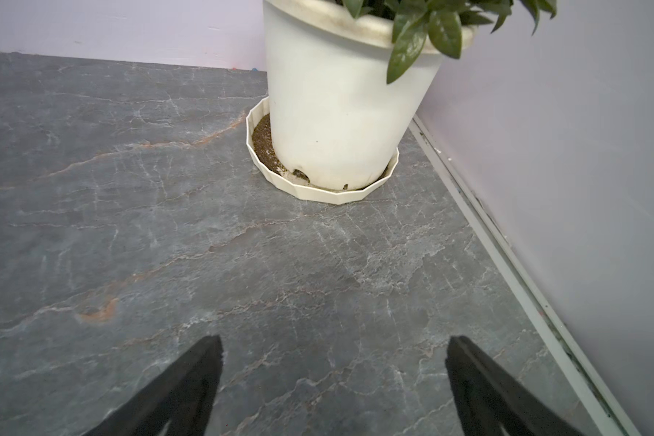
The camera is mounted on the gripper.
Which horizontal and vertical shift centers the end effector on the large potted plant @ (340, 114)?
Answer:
Needs 0.005 m to the right and 0.070 m up to point at the large potted plant @ (340, 114).
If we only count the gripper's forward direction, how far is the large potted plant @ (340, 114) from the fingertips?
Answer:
0.109 m or so.
